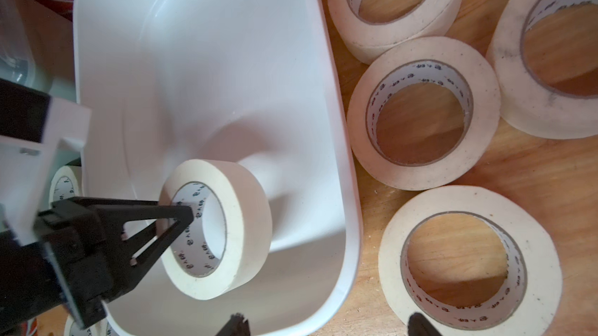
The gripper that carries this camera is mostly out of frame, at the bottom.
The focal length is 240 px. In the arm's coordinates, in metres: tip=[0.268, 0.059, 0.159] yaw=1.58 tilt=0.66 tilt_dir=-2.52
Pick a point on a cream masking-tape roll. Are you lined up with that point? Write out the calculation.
Cream masking-tape roll: at (493, 328)
Where the gripper would land if it went straight down: (383, 267)
Error right in the picture ≈ 0.076 m
Error up in the picture ≈ -0.033 m
Picture right, in the arm's axes = (cos(yaw), sin(yaw)) = (cos(1.58), sin(1.58)) = (-0.009, 1.000)
Picture up, in the arm's axes = (-sin(yaw), cos(yaw)) = (-1.000, -0.009)
Move = error right × picture right + error up × picture up = 0.076 × (-0.009, 1.000) + (-0.033) × (-1.000, -0.009) = (0.032, 0.076) m
Goal = tip + move = (0.268, 0.059) + (0.032, 0.076) = (0.300, 0.135) m
Length of the move = √(0.032² + 0.076²) = 0.082 m
Lined up (within 0.02 m)? 0.082 ≥ 0.02, so no
